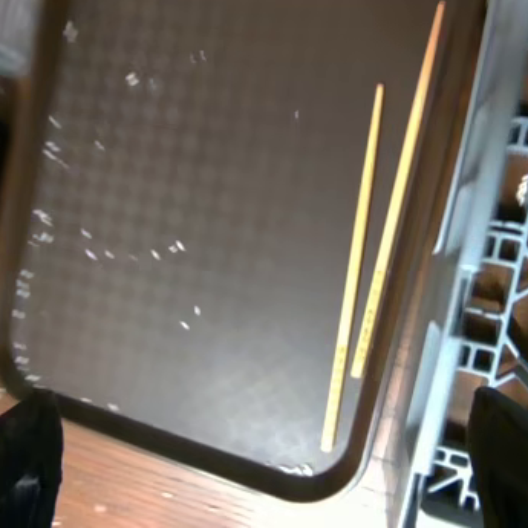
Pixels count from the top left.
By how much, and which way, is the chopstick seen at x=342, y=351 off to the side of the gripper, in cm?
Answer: About 4.5 cm right.
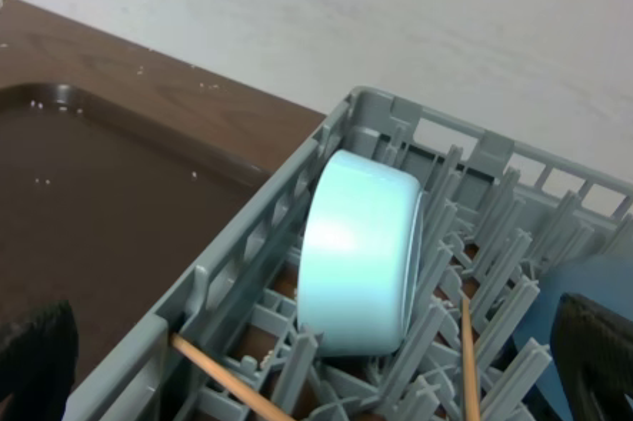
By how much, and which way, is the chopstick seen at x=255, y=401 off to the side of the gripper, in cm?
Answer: About 2.4 cm left.
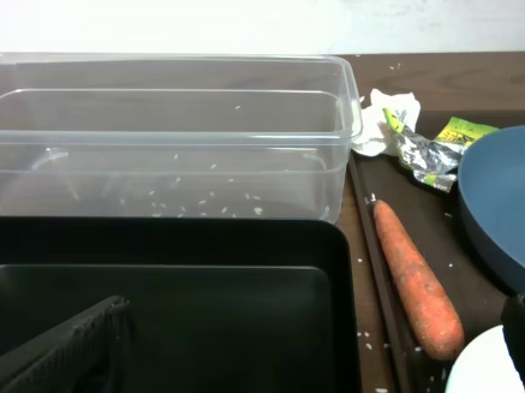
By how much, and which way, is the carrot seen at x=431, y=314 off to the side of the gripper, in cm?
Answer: About 6.6 cm right.
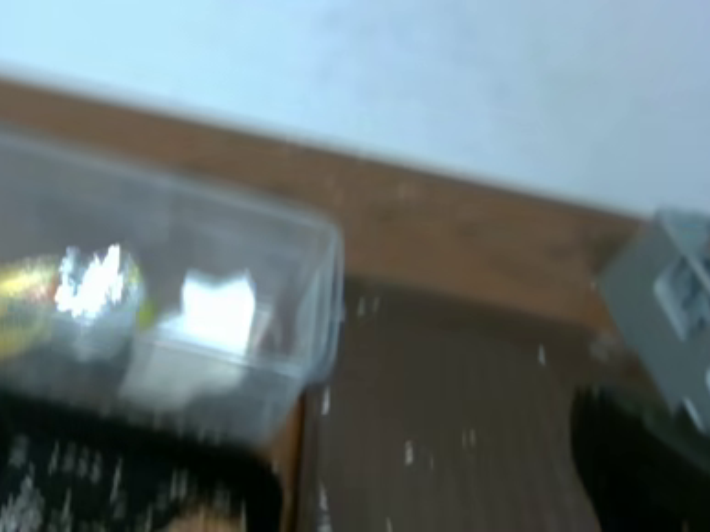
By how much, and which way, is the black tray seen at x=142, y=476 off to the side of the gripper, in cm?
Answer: About 8.7 cm left.
